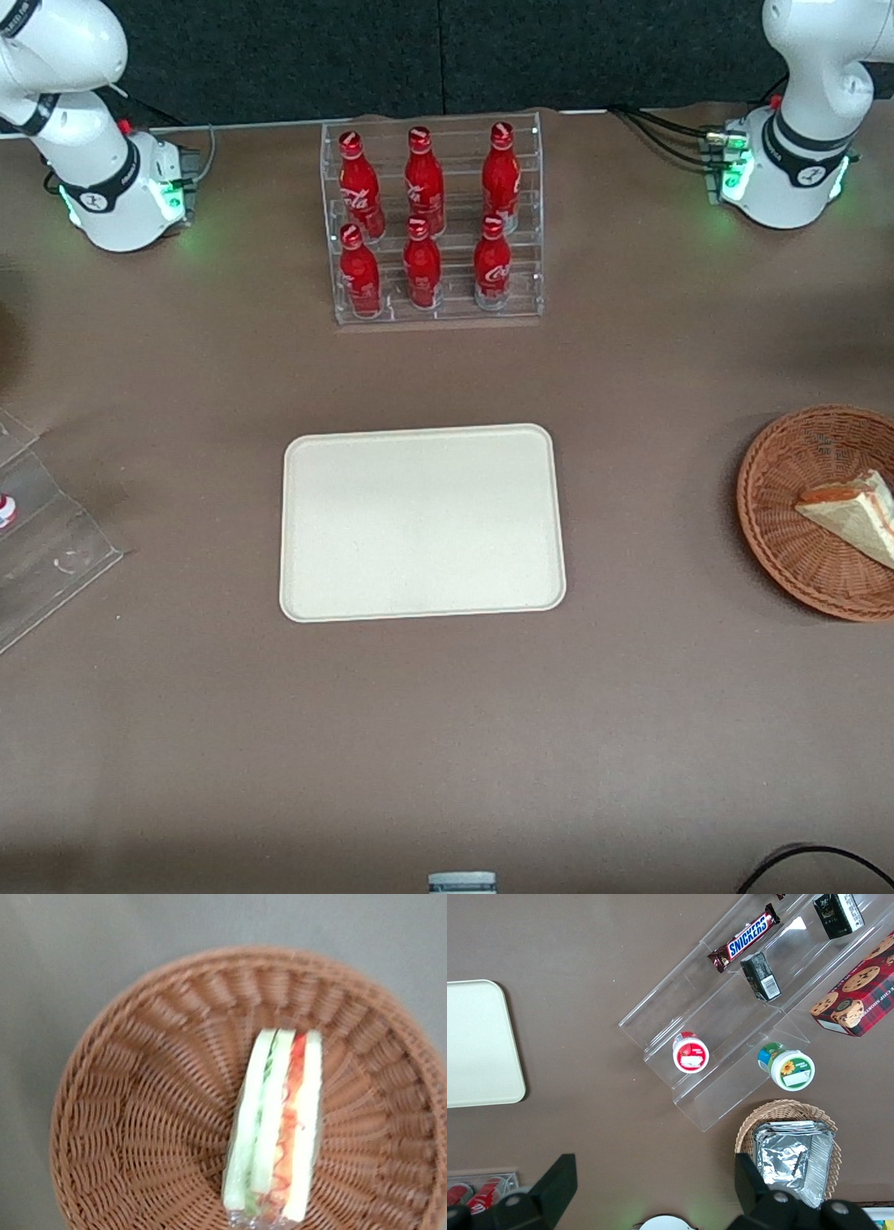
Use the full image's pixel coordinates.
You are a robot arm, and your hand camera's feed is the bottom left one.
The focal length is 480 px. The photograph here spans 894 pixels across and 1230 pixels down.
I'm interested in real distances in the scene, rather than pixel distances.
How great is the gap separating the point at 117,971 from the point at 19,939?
0.266 feet

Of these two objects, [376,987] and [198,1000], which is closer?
[376,987]

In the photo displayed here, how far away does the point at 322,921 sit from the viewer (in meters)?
0.382

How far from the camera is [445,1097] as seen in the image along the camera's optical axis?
33.0cm

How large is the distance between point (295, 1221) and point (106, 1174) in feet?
0.570

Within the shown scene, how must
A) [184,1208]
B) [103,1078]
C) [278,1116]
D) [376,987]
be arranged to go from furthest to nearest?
1. [184,1208]
2. [103,1078]
3. [376,987]
4. [278,1116]

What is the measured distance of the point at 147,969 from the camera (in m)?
0.388

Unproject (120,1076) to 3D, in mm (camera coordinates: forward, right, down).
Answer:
(373, -79, 12)

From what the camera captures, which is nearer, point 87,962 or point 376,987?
point 376,987

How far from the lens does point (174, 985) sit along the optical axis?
34.0 cm

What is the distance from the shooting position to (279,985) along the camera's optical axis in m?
0.353

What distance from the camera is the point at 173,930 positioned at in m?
0.386

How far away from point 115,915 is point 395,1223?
1.067 feet

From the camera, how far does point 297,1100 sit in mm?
310

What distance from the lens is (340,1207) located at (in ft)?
1.237

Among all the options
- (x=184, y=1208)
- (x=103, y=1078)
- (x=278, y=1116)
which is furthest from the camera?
(x=184, y=1208)

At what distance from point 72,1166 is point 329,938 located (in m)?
0.263

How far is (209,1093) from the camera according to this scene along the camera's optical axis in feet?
1.241

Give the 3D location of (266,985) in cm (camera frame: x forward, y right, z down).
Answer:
(35.5, 3.2, -5.6)

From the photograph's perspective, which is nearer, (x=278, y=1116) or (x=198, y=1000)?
(x=278, y=1116)

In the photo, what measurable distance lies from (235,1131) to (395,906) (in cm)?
22.4

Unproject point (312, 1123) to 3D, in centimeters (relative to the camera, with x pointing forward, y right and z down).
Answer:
(30.2, 5.8, 4.0)

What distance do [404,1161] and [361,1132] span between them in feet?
0.130
